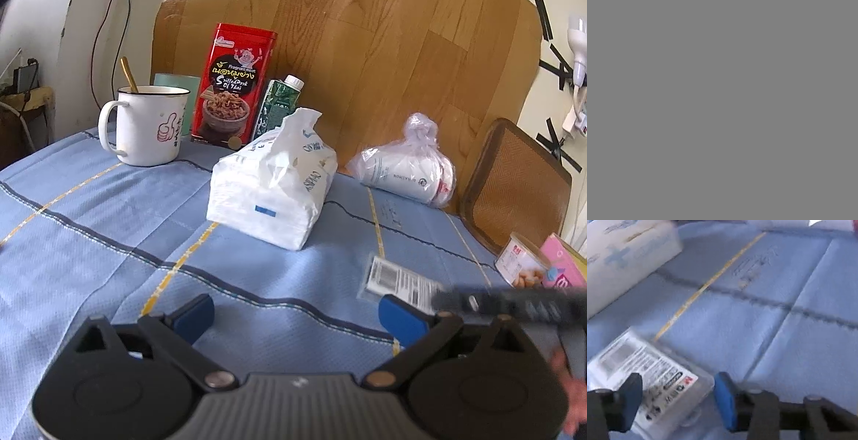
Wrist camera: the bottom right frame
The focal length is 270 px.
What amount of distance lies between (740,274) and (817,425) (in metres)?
0.200

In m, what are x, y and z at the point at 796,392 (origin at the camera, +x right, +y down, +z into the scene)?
(0.044, 0.037, 0.157)

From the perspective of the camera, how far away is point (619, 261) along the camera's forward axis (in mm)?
241

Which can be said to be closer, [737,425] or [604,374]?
[737,425]

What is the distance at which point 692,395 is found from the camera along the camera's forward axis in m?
0.157

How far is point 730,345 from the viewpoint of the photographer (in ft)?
0.630

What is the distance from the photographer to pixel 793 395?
0.511 ft

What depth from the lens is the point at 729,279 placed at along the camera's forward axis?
25.2 cm

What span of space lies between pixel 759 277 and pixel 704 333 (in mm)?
81

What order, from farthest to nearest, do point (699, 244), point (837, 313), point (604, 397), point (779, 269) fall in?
point (699, 244)
point (779, 269)
point (837, 313)
point (604, 397)

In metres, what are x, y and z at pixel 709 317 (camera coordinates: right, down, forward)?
(-0.010, -0.010, 0.217)

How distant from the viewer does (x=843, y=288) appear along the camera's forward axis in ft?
0.721

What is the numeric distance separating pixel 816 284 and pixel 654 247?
6.46 inches

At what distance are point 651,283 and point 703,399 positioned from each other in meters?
0.145

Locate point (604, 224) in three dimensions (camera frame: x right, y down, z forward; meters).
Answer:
(-0.118, -0.109, 0.248)

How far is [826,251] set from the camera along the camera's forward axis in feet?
0.874

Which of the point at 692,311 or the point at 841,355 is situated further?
the point at 692,311

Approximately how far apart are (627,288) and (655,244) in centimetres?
5.5

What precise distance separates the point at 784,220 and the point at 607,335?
0.228 meters

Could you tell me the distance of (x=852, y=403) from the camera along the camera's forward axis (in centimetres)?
14.3

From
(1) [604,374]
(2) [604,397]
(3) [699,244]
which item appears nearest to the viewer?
(2) [604,397]

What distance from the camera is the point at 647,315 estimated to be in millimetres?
229

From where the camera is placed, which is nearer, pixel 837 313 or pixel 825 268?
pixel 837 313
